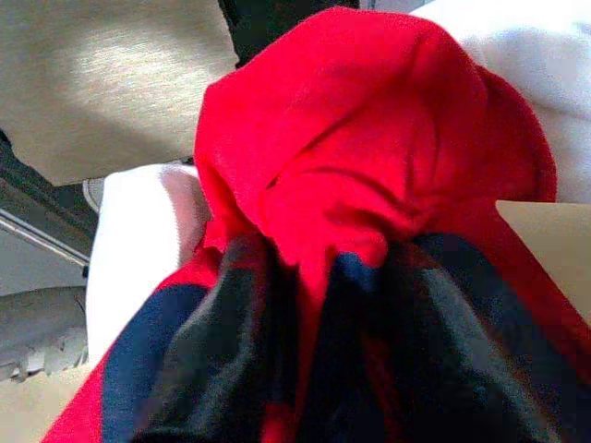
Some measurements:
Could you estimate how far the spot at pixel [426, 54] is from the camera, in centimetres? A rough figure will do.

I'd estimate 8 centimetres.

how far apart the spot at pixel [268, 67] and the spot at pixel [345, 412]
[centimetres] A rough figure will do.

Just about 8 centimetres.

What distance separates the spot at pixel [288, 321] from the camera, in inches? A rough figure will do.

3 inches from the camera.

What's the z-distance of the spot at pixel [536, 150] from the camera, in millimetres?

Approximately 100 millimetres.

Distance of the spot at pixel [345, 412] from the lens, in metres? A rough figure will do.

The spot at pixel [345, 412] sits about 0.07 metres away.

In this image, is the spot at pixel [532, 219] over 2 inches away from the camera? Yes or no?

Yes

